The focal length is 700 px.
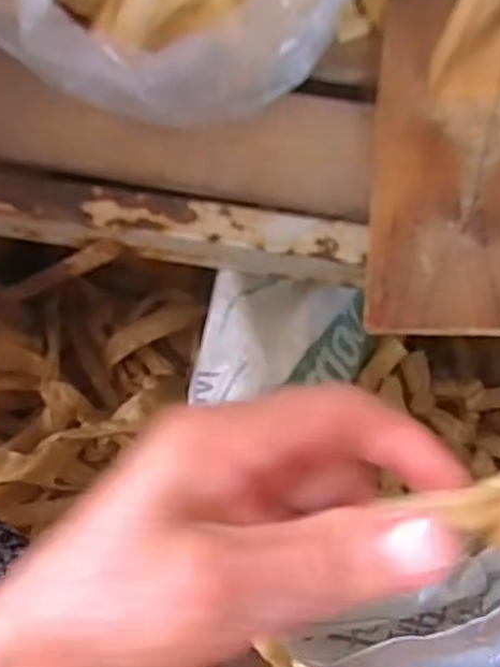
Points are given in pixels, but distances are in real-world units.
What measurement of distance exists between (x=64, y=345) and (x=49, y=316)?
0.121 feet

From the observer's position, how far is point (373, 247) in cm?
36.8

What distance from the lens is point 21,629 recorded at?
0.550 feet

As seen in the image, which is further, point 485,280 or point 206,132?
point 206,132

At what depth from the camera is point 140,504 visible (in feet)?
0.55

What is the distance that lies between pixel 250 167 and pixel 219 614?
282 millimetres

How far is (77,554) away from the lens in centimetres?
17.0

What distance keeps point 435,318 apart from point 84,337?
16.56 inches

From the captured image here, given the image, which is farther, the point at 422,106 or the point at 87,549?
the point at 422,106

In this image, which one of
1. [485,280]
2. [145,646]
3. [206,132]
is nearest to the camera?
[145,646]

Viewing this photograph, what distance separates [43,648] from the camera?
0.16m

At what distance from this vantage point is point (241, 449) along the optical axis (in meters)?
0.17

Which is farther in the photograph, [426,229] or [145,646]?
[426,229]

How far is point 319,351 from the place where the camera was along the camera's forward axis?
447mm

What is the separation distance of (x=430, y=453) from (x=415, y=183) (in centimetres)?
22.1

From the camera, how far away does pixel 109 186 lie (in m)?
0.39

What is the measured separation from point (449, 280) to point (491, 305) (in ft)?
0.08

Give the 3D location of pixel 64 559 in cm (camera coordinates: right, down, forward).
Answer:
(-4.6, 5.7, 17.1)

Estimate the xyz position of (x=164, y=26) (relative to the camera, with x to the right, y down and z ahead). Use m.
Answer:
(-0.037, -0.134, 0.361)

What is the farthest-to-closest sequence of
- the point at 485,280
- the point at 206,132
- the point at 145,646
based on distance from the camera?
the point at 206,132, the point at 485,280, the point at 145,646

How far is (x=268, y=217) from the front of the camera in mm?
384

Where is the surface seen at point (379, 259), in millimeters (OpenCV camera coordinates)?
(66, -34, 364)

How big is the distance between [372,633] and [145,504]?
26.2 cm
